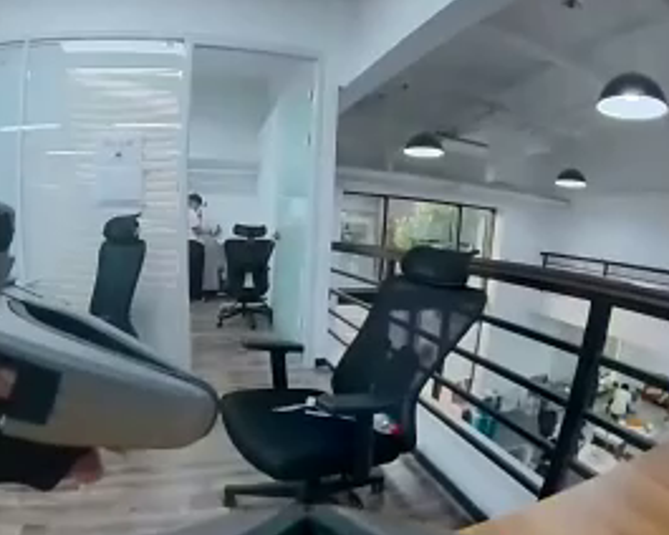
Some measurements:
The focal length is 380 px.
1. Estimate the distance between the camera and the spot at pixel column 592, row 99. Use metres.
Roughly 4.73m.
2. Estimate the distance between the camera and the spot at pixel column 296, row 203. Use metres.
Roughly 3.19m.
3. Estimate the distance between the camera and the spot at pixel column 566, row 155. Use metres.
Roughly 5.85m.
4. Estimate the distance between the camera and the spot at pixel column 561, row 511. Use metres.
Roughly 0.36m.
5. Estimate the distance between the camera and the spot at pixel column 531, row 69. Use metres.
Roughly 4.42m.
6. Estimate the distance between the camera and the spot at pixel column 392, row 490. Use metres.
Roughly 1.44m.
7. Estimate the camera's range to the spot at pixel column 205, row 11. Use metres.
I'd estimate 2.45m.
